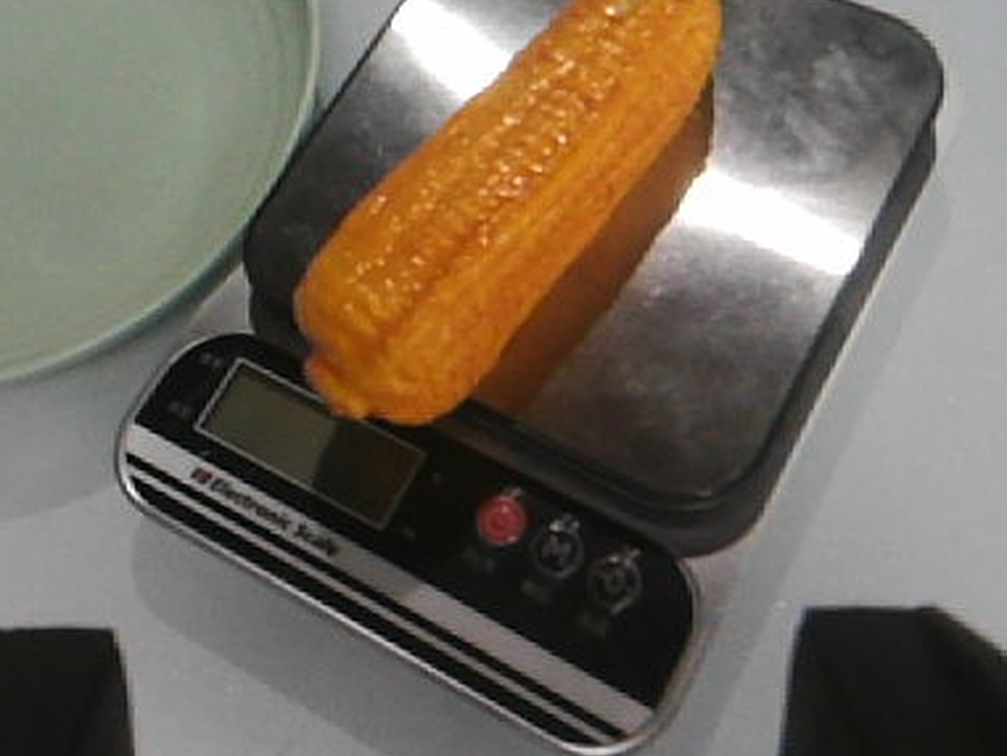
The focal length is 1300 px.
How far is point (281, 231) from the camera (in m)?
0.321
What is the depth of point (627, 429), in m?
0.292
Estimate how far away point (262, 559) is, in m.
0.303
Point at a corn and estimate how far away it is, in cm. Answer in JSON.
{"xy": [445, 257], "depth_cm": 26.9}
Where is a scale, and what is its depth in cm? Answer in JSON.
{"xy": [527, 545], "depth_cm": 29.7}
